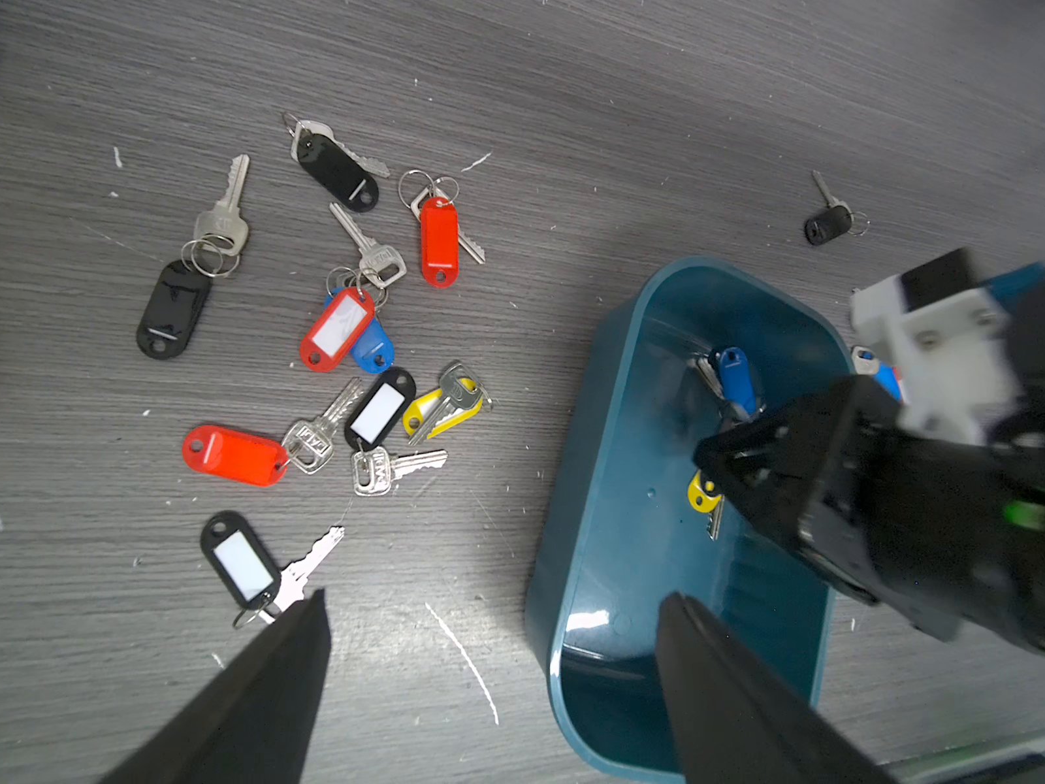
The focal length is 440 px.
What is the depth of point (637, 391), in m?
0.292
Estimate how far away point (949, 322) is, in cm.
16.1
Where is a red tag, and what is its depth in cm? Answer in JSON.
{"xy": [441, 224], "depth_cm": 25.8}
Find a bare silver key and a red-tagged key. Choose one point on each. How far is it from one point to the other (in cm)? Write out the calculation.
Bare silver key: at (310, 436), depth ≈ 23.3 cm
Red-tagged key: at (236, 455), depth ≈ 22.0 cm
Gap in the image plane ≈ 3.3 cm
Depth gap = 23.3 − 22.0 = 1.3 cm
Total distance = √(gap in the image plane² + depth gap²) = √(3.3² + 1.3²) = 3.5 cm
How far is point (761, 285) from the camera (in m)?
0.246
